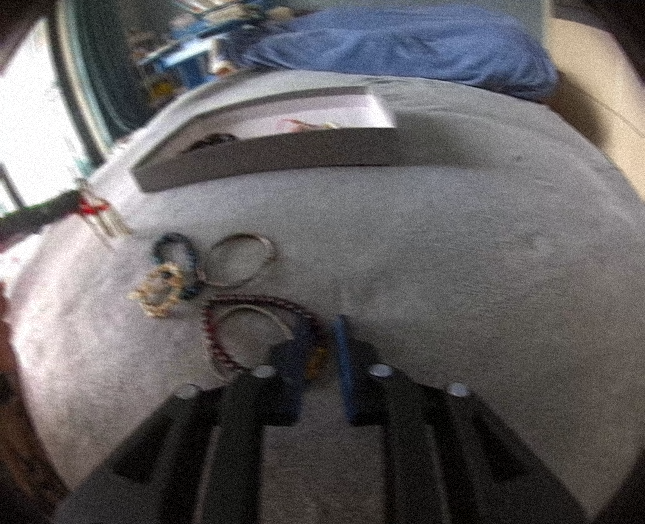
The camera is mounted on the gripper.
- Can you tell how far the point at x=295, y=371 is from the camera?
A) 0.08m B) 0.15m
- A
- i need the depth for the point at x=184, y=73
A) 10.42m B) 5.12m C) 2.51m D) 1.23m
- D
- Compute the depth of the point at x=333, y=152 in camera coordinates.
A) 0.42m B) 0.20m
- B
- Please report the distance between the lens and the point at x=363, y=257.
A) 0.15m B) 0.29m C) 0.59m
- A
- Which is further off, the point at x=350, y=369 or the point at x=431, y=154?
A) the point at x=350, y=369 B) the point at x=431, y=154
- B
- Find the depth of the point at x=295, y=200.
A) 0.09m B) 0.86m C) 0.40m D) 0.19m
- D
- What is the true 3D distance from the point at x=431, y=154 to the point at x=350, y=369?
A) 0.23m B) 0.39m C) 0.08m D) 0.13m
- A
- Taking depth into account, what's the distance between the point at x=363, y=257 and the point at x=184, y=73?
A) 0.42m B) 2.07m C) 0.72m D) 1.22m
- B
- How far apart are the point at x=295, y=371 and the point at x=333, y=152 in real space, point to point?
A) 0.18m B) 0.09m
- A
